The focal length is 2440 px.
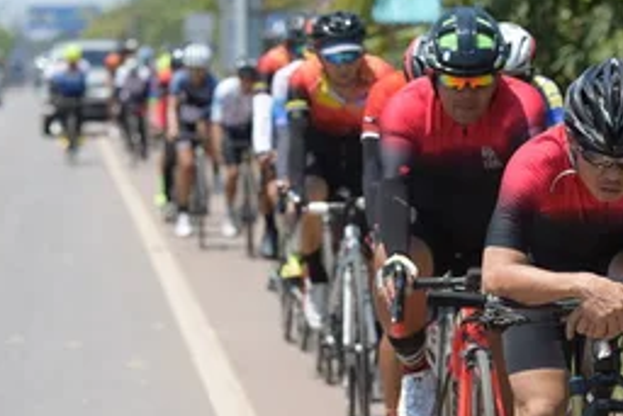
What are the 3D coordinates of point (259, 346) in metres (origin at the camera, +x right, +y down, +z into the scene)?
(-0.33, 0.86, 15.17)

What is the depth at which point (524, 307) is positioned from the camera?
6386 mm

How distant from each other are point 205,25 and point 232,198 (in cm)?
2869

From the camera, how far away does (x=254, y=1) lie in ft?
122

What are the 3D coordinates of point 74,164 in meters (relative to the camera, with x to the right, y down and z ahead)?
(-3.76, -0.69, 38.73)

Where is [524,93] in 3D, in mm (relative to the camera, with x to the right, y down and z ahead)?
(746, -401, 8556)

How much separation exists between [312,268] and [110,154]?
99.6 feet

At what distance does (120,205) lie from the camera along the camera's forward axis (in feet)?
96.1

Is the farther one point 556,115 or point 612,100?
point 556,115

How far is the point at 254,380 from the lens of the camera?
44.5 feet

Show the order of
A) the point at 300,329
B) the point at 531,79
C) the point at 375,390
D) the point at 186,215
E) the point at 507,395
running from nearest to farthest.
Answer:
the point at 507,395 → the point at 531,79 → the point at 375,390 → the point at 300,329 → the point at 186,215

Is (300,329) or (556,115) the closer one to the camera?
(556,115)

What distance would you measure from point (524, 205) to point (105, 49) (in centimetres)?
5933

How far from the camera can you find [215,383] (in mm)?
13452

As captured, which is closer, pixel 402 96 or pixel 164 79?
pixel 402 96

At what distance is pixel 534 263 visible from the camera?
262 inches

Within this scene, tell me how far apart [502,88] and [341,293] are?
378cm

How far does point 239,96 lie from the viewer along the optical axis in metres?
20.5

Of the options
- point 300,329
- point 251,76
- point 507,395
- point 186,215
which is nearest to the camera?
point 507,395

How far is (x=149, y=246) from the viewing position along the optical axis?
75.4ft

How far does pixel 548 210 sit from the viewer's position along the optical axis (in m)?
6.55

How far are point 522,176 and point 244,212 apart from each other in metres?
15.8

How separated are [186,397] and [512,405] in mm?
5392
